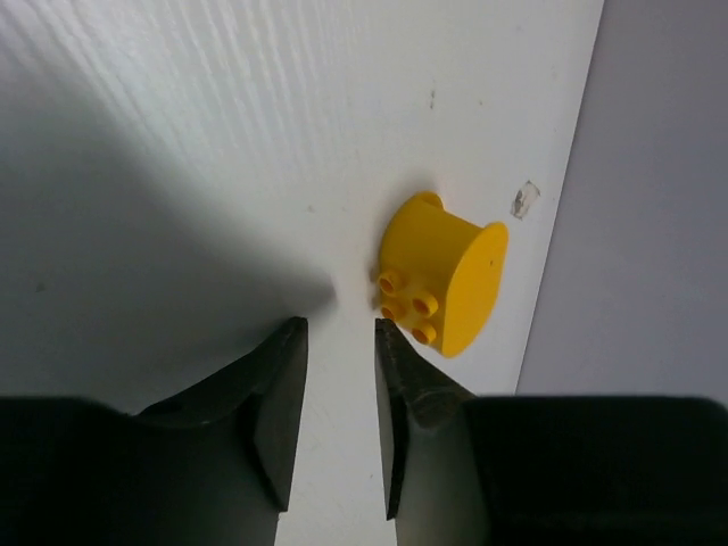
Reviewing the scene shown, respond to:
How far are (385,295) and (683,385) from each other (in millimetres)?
286

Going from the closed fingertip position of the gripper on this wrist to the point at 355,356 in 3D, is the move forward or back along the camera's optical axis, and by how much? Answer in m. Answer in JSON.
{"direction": "forward", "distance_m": 0.040}

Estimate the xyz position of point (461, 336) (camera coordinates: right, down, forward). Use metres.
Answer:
(0.042, 0.024, 0.179)

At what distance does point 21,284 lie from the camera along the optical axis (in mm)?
83

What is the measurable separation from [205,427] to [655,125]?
26.8cm

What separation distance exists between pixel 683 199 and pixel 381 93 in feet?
0.69

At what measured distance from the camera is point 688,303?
28.4cm

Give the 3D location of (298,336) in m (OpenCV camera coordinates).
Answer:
(-0.016, 0.017, 0.128)

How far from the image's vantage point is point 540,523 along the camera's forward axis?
1.10 inches

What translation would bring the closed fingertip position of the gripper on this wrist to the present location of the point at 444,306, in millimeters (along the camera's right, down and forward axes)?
(36, -7, 6)

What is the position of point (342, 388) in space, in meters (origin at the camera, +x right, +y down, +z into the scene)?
(-0.005, 0.048, 0.194)

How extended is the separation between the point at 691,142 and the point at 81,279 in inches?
10.81

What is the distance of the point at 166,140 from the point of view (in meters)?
0.09

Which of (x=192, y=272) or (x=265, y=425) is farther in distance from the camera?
(x=192, y=272)

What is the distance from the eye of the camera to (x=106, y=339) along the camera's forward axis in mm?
101

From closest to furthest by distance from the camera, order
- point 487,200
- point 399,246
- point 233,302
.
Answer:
point 233,302 < point 399,246 < point 487,200

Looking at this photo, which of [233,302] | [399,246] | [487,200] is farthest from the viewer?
[487,200]

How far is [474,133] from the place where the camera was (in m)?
0.18

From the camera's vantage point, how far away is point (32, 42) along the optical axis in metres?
0.07

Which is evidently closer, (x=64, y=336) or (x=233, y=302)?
(x=64, y=336)

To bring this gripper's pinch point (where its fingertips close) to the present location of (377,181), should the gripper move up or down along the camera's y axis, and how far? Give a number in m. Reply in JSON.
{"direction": "up", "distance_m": 0.048}

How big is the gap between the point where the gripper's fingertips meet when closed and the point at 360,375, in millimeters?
58

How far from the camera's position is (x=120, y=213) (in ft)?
0.30

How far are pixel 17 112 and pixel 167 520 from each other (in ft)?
0.22

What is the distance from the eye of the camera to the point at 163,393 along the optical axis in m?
0.12

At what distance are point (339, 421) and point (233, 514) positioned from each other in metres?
0.14

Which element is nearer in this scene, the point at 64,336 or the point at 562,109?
the point at 64,336
